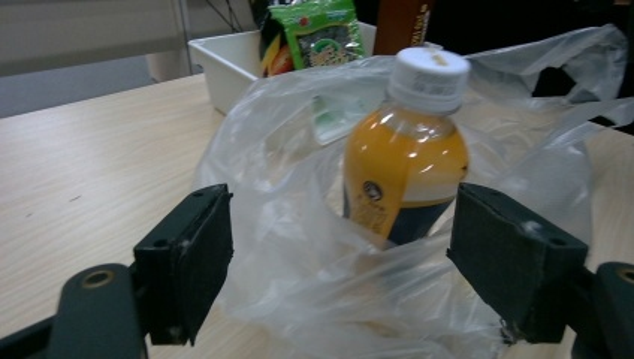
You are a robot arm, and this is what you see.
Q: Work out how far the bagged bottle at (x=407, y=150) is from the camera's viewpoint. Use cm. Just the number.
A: 13.6
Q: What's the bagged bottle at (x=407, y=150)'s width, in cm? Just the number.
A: 5.1
